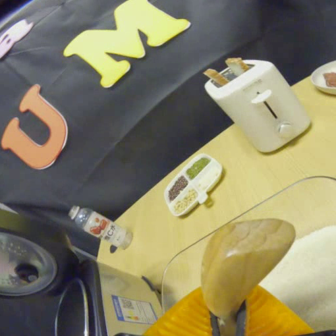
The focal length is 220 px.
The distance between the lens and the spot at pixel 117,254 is 60.6 centimeters.
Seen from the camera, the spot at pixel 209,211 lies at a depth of 40.1 centimeters.
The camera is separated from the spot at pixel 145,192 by 83.6 centimeters.
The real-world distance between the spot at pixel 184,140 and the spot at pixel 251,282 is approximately 68.1 centimeters.
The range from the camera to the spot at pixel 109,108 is 69.4 centimeters.
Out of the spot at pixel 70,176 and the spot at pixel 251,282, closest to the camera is the spot at pixel 251,282.
